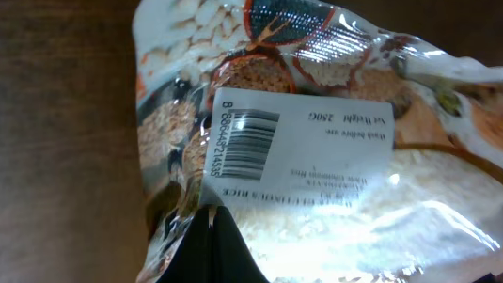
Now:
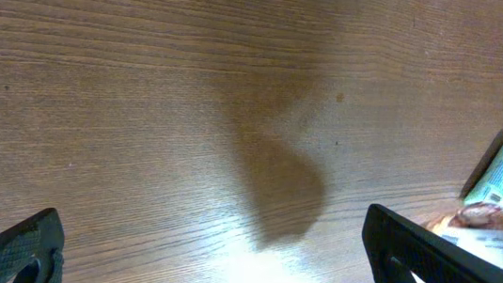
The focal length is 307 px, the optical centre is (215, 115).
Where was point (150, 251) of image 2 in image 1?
out of view
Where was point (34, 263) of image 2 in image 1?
on the gripper
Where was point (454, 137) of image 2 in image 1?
out of view
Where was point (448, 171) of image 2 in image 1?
out of view
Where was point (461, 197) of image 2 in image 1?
out of view
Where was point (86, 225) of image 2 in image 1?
out of view
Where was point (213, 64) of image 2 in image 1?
out of view
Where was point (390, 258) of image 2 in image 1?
on the gripper
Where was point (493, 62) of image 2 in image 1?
out of view
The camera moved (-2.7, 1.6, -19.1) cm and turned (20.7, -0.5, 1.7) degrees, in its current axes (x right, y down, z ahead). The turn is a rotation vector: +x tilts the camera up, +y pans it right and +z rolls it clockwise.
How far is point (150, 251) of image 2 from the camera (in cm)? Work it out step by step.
Match in image 1: out of view, so can't triangulate
Estimated depth ≈ 26.2 cm
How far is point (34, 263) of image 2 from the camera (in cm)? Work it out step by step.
Match in image 1: it moves with the camera, so can't triangulate
Estimated depth ≈ 8.2 cm
